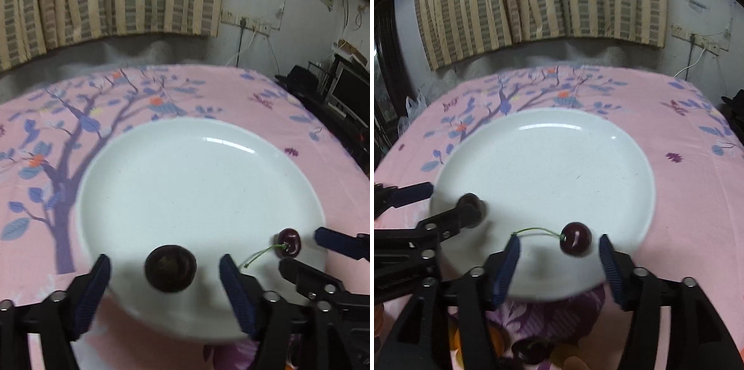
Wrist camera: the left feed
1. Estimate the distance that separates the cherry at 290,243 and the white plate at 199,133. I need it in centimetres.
17.5 centimetres.
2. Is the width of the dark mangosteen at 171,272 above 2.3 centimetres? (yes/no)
Yes.
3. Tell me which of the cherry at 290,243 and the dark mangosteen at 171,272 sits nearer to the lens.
The dark mangosteen.
